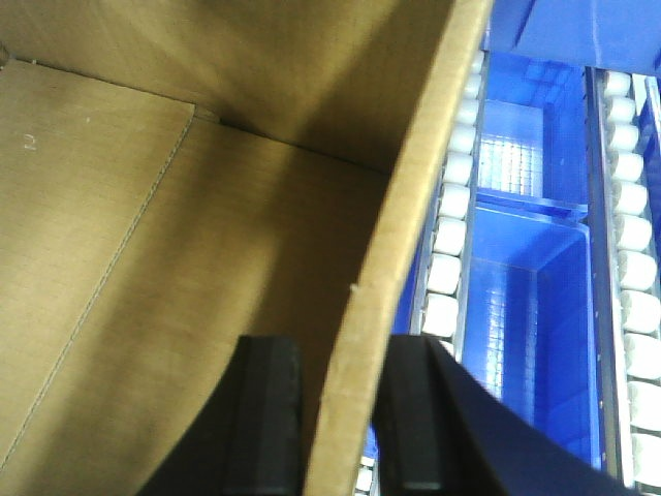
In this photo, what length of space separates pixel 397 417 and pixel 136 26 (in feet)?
0.91

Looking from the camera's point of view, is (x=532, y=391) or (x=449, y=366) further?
(x=532, y=391)

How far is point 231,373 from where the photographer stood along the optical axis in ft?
0.32

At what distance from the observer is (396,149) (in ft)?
1.08

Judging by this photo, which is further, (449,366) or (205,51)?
(205,51)

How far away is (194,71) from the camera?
12.23 inches

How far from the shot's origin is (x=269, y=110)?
30.7cm

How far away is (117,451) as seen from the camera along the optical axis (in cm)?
26.1

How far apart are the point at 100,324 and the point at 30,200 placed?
0.327ft

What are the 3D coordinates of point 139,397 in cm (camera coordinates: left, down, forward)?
(9.6, 8.4, 26.1)

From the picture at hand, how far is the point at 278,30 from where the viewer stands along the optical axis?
0.768ft

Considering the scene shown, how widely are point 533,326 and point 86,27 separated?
91.2 cm

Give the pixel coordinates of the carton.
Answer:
[156, 207]

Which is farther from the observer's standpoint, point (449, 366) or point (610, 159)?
point (610, 159)

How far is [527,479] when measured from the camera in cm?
6.3

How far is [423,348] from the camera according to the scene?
0.10 metres

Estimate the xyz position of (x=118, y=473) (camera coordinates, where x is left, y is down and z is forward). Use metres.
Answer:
(0.106, 0.121, 0.259)

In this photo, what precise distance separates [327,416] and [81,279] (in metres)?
0.23
